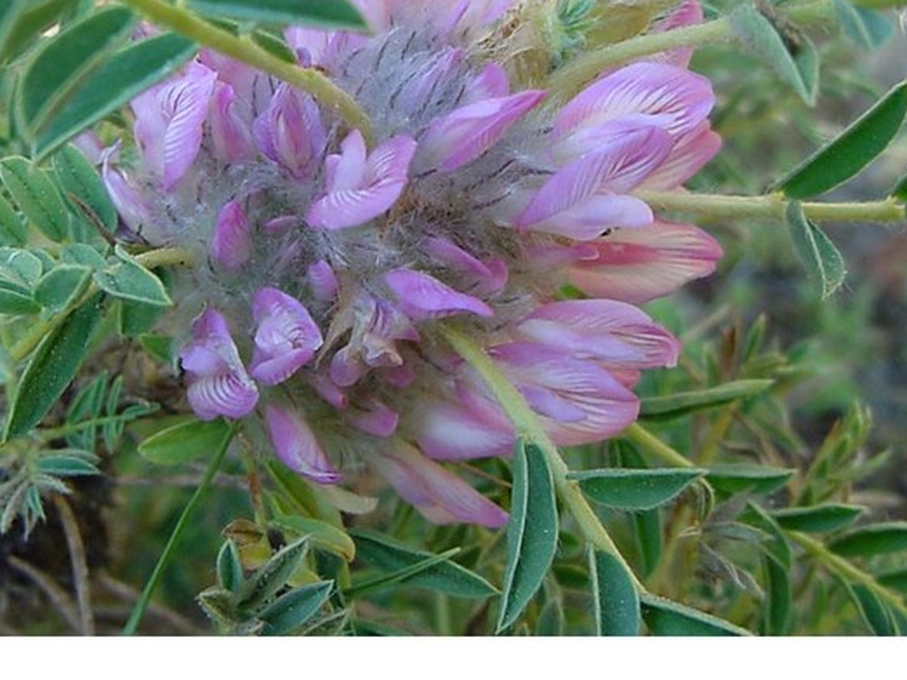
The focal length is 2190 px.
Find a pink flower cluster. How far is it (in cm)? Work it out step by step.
Location: (412, 216)
Endpoints: (178, 75), (673, 362)
Size in pixels = sqrt((673 - 178)^2 + (362 - 75)^2) = 572 px
Actual size ≈ 5.7 cm
Distance from the camera = focal length * actual size / size in pixels = 2190 * 5.7 / 572 = 21.8 cm
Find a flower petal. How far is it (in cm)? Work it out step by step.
Location: (433, 487)
Endpoints: (369, 447), (501, 526)
Size in pixels = sqrt((501 - 369)^2 + (526 - 447)^2) = 154 px
Actual size ≈ 1.6 cm
Distance from the camera = focal length * actual size / size in pixels = 2190 * 1.6 / 154 = 22.8 cm
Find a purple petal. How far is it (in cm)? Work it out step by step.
Location: (602, 333)
Endpoints: (520, 320), (680, 346)
Size in pixels = sqrt((680 - 520)^2 + (346 - 320)^2) = 162 px
Actual size ≈ 1.6 cm
Distance from the camera = focal length * actual size / size in pixels = 2190 * 1.6 / 162 = 21.6 cm
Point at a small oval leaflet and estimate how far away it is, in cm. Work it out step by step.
Location: (529, 531)
Endpoints: (511, 623), (537, 446)
Size in pixels = sqrt((537 - 511)^2 + (623 - 446)^2) = 179 px
Actual size ≈ 1.7 cm
Distance from the camera = focal length * actual size / size in pixels = 2190 * 1.7 / 179 = 20.8 cm
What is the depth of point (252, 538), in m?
0.227
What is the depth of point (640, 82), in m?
0.214
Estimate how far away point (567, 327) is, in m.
0.220
